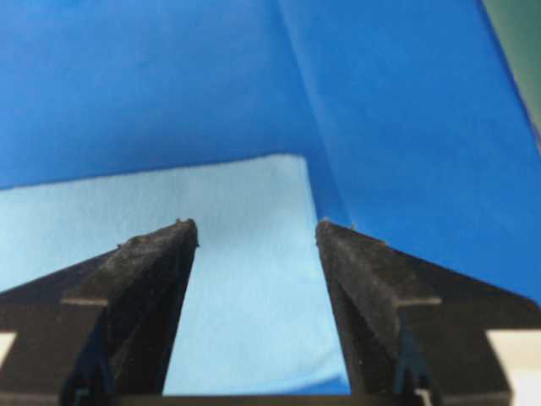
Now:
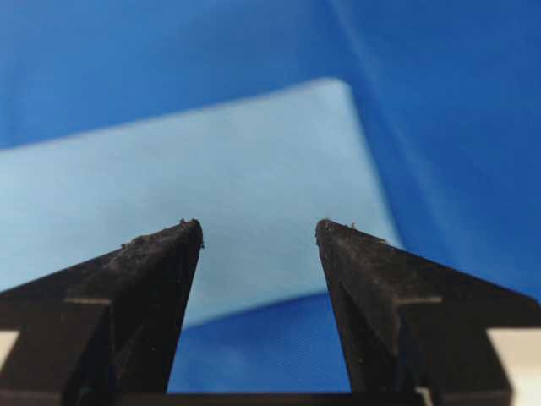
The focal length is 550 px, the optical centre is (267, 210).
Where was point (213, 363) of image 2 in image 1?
out of view
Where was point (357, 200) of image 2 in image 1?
[299, 294]
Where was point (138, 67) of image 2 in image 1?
[75, 109]
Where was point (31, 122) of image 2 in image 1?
out of view
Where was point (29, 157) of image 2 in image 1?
out of view
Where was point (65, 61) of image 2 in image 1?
out of view
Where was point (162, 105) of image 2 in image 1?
[100, 160]
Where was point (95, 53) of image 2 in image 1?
[26, 86]
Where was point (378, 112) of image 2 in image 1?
[328, 192]
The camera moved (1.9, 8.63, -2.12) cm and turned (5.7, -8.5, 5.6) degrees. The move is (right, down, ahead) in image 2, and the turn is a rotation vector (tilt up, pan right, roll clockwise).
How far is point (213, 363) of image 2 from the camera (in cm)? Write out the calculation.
Match in image 1: out of view, so can't triangulate
Estimated depth ≈ 30.3 cm
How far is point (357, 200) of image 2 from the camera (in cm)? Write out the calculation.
Match in image 1: (299, 294)
Lens distortion: small
Corrected for the turn = (299, 294) rotated by (-5.7, 8.5, -5.6) degrees = (395, 346)
Parallax in y = 346 - 200 = 146 px
Pixels from centre = 346 - 210 = 136 px
Depth = (focal length * move down - pixels from centre * move ahead) / parallax = (550 * 8.63 - 136 * (-2.12)) / 146 = (4746.5 - (-288.32)) / 146 = 5034.82 / 146 = 34.5 cm
